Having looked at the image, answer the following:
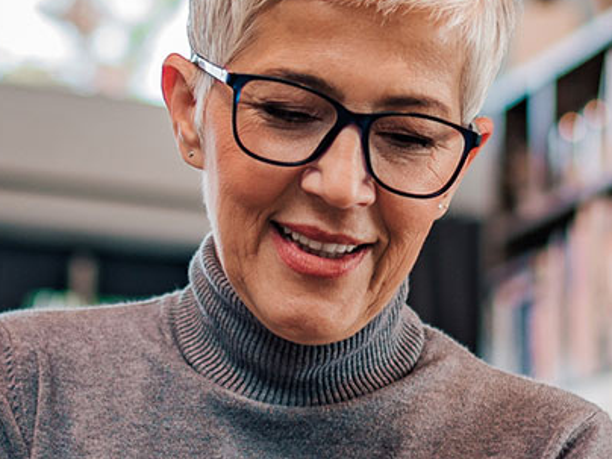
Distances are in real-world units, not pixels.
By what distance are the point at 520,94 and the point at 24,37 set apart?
1.19 meters

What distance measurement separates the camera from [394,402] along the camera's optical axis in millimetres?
1263

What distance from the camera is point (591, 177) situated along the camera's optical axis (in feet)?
13.3

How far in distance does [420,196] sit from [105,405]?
25cm

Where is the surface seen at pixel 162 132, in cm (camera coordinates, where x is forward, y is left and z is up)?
(449, 33, 22)

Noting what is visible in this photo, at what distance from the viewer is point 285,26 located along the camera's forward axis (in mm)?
1178

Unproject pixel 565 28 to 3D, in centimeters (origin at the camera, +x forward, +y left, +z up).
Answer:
(456, -60, 47)

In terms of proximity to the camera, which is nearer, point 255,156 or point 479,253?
point 255,156

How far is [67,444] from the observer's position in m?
1.24

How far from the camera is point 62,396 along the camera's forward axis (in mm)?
1260

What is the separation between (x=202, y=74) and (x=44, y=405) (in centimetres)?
24

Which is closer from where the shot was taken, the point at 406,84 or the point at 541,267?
the point at 406,84

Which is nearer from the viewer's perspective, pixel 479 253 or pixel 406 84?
pixel 406 84

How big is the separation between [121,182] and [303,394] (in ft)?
10.5

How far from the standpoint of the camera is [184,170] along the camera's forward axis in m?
4.45

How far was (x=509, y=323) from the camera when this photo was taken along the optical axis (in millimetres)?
4324

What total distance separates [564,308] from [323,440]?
9.39ft

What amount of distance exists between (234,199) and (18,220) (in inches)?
126

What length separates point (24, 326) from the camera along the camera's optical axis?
1.29 metres

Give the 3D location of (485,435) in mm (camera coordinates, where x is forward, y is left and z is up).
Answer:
(1239, -114, -131)

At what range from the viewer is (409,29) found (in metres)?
1.17
